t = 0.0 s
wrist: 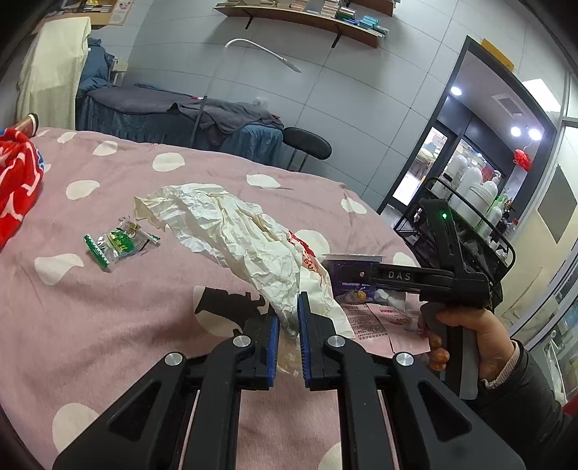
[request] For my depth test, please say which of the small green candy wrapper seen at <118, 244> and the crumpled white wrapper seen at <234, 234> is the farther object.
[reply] small green candy wrapper
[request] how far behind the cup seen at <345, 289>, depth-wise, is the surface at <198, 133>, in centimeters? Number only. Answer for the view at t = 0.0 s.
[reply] 54.6
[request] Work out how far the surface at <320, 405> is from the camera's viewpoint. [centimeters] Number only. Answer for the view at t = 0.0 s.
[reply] 13.8
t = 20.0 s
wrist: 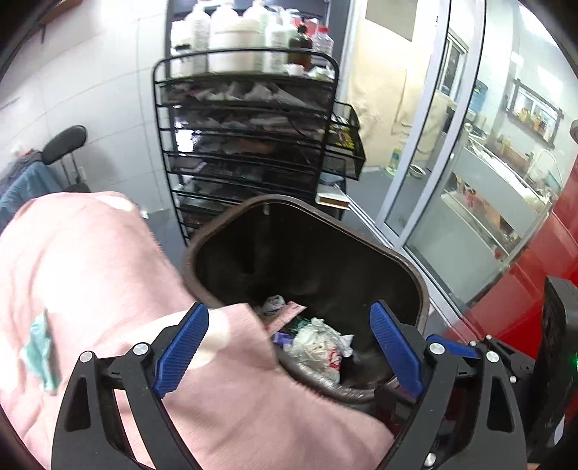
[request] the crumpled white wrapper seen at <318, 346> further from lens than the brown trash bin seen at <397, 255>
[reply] Yep.
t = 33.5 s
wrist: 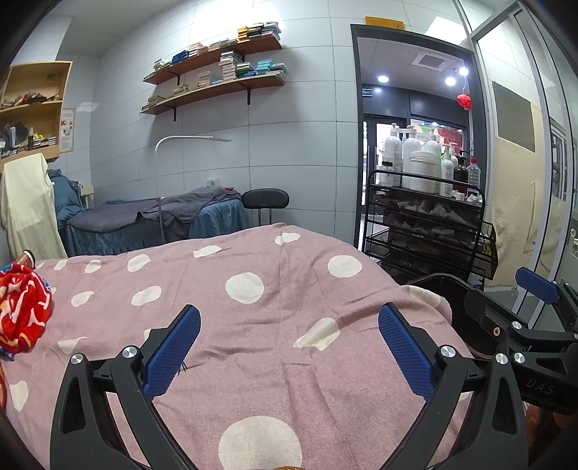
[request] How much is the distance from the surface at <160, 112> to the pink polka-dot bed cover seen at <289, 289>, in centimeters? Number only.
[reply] 195.9
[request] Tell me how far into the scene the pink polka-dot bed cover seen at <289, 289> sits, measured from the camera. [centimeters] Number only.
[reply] 39.7
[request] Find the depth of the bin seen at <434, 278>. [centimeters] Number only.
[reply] 48.3
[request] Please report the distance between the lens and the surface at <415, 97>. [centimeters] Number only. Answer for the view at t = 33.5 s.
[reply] 328.0
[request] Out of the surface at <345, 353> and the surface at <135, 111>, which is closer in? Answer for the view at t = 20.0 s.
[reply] surface at <345, 353>
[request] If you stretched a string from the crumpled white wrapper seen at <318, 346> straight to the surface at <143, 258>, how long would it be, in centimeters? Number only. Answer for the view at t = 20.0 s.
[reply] 31.1
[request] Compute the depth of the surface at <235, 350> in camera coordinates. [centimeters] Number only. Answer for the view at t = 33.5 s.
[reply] 23.0
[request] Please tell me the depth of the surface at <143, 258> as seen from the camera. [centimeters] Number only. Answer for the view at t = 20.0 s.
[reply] 20.0
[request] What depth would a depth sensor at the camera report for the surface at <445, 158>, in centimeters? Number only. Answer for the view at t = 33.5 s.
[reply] 64.5
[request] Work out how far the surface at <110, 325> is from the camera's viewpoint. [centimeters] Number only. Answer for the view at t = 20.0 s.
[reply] 11.4
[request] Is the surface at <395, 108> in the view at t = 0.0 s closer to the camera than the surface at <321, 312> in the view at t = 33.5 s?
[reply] Nope.
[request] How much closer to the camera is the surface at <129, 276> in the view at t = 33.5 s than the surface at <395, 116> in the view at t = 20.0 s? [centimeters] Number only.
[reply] 105.4
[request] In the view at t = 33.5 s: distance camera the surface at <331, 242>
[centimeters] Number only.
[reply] 51.5
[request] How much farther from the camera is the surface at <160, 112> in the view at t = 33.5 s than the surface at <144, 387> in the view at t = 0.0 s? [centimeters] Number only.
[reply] 140.0
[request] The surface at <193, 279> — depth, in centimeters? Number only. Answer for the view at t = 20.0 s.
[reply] 22.6
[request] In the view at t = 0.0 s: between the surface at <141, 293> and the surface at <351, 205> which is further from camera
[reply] surface at <351, 205>
